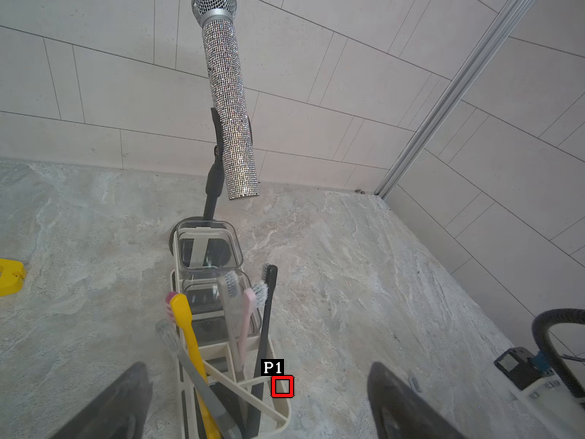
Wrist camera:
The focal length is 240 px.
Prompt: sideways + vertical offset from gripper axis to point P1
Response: right 20 mm / down 117 mm

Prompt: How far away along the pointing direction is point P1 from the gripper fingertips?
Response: about 68 mm

